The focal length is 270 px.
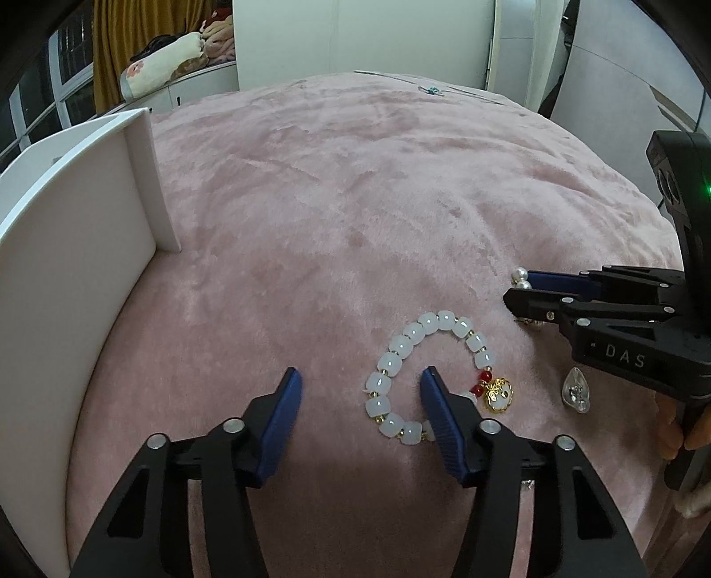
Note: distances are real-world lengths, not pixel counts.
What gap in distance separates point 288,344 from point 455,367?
7.8cm

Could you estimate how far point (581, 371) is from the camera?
0.388 feet

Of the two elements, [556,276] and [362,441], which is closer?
[362,441]

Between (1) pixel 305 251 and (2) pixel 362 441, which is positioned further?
(1) pixel 305 251

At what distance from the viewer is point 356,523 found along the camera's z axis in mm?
81

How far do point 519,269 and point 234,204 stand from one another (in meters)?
0.202

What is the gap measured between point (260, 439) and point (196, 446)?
0.073ft

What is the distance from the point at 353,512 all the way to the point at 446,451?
0.149 ft

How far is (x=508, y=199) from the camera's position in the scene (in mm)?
203

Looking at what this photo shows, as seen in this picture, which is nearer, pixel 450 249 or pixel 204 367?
pixel 204 367

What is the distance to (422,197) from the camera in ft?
0.621

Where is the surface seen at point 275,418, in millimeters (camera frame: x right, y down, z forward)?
(-27, 37, 82)

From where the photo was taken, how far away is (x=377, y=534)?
7.9cm

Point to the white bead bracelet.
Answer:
[378, 383]

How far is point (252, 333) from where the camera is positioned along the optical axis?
0.121 meters

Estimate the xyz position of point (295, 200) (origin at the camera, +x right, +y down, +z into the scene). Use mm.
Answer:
(-43, -73, 175)

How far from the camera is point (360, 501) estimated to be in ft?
0.285

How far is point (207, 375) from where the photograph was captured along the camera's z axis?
108 mm
